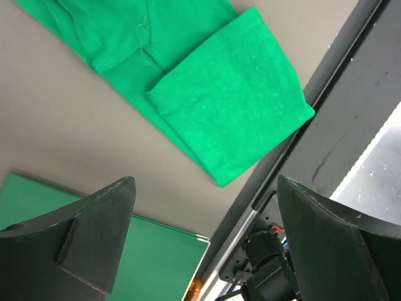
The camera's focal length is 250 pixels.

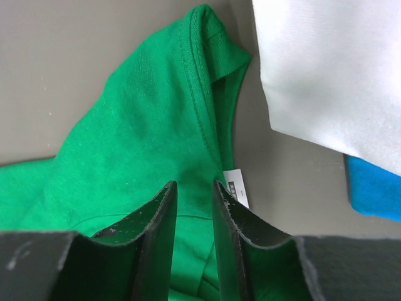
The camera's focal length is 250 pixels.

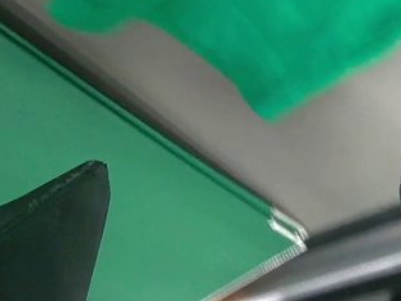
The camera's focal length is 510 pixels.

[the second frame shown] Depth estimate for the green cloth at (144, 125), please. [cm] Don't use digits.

fourteen centimetres

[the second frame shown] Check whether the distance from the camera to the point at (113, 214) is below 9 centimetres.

no

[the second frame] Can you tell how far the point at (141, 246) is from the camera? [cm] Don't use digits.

six centimetres

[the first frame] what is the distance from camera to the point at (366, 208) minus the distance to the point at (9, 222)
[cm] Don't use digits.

twelve centimetres

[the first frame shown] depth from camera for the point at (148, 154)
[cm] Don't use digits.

thirty-six centimetres

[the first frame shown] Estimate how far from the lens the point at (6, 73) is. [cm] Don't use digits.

thirty centimetres

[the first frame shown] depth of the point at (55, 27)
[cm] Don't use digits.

twenty-nine centimetres

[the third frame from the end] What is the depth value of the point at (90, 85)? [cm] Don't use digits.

thirty-two centimetres

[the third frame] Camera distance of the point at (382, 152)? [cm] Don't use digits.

twenty centimetres

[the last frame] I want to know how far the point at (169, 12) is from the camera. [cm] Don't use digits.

sixteen centimetres

